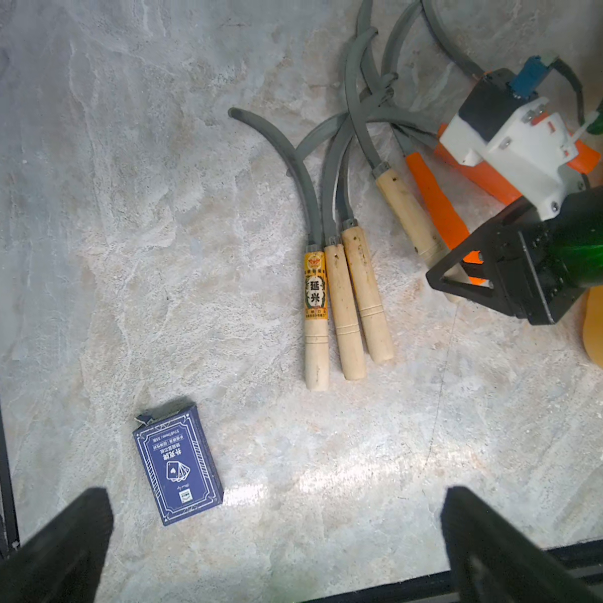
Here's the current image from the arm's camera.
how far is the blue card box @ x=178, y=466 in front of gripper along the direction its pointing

Still 6.5 in.

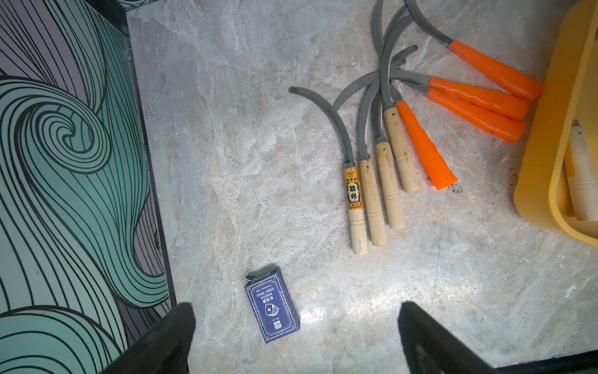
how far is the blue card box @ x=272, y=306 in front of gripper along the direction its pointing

Still 6.2 in.

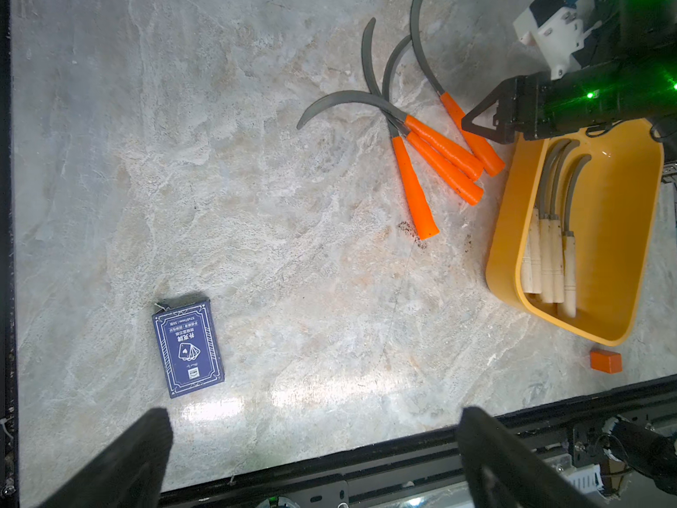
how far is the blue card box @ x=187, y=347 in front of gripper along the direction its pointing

Still 7.4 in.

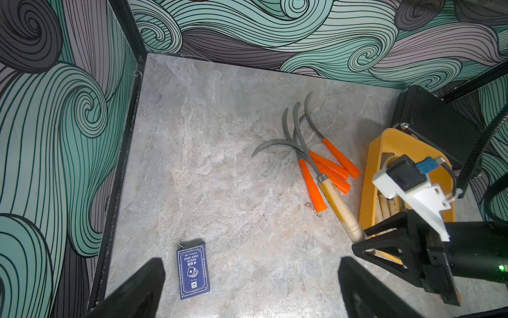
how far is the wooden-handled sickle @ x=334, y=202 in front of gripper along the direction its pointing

Still 6.3 in.

